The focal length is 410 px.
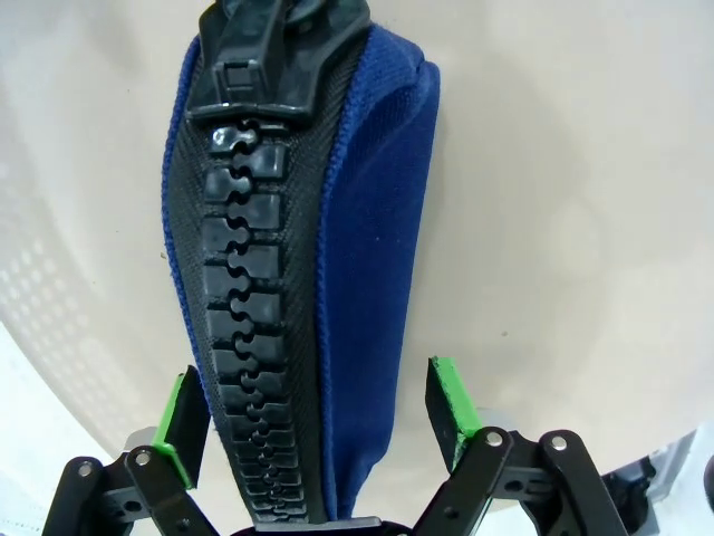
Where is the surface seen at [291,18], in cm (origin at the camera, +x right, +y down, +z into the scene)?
(-1.1, -4.7, 6.3)

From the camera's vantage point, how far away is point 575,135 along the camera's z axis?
0.14m

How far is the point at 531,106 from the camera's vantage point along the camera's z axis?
0.14 meters

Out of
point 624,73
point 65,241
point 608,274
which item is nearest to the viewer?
point 624,73

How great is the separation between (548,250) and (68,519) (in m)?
0.19

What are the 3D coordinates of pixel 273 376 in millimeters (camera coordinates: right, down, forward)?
(-15, 19, 76)

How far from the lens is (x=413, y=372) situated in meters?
0.20

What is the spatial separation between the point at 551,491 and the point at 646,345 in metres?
0.13

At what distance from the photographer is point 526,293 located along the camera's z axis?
0.17 m

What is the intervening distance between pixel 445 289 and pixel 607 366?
99mm

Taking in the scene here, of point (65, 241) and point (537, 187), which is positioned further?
point (65, 241)

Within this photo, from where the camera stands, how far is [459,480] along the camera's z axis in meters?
0.08

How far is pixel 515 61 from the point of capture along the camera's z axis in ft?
0.44

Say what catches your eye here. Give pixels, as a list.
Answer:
- navy pouch [335,279]

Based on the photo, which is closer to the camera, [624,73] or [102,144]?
[624,73]

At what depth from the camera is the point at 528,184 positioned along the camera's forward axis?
15.5 cm

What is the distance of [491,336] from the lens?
0.618 feet

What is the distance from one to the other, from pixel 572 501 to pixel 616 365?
0.457 ft
